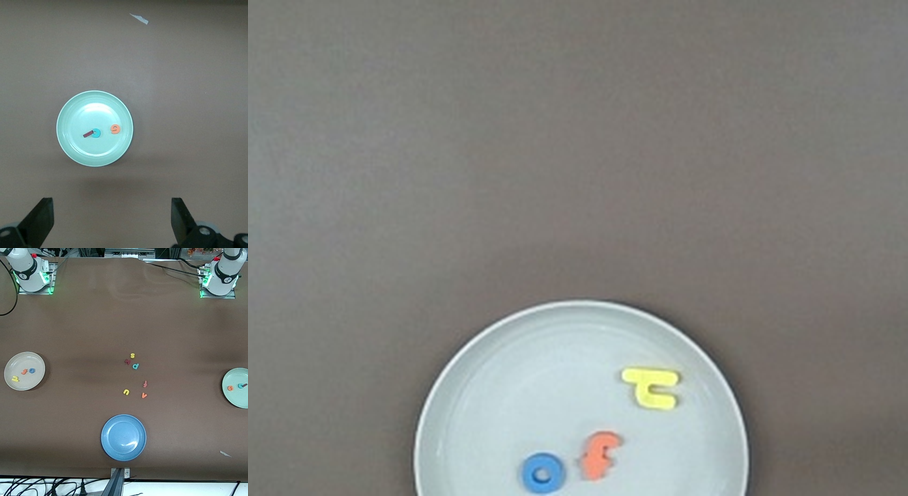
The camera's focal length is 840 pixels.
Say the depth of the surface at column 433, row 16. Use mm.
502 mm
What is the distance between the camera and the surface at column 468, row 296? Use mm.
509 mm
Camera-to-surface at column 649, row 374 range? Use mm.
496 mm
